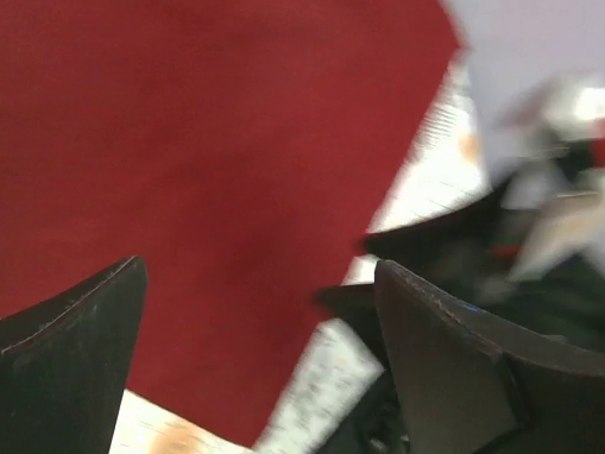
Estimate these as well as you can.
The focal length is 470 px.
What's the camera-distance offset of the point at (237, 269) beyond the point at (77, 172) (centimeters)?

roughly 8.8 cm

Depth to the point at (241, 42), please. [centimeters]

roughly 34.2 cm

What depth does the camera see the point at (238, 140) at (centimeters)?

roughly 34.5 cm

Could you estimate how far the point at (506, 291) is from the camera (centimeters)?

roughly 21.6 cm

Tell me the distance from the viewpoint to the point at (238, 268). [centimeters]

roughly 35.2 cm

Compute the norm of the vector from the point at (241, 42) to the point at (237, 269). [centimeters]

roughly 17.0 cm

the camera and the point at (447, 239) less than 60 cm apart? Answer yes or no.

yes

